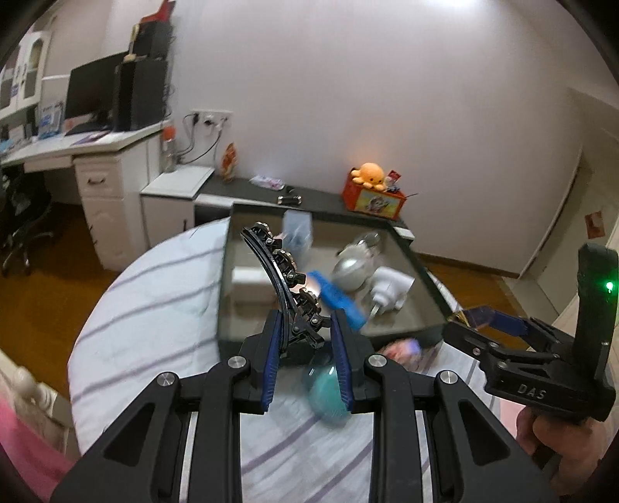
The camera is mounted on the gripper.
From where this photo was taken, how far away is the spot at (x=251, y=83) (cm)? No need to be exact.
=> The camera sees the spot at (x=251, y=83) at a depth of 100 cm.
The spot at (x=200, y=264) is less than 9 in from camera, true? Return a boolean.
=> False
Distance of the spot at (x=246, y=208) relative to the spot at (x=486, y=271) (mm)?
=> The straight-line distance between the spot at (x=486, y=271) and the spot at (x=246, y=208) is 2680 mm.
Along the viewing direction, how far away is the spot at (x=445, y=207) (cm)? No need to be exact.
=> The distance between the lens and the spot at (x=445, y=207) is 155 cm.
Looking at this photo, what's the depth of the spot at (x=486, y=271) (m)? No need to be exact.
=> From the lens, the spot at (x=486, y=271) is about 2.03 m away.
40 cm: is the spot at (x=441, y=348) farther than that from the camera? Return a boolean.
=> False
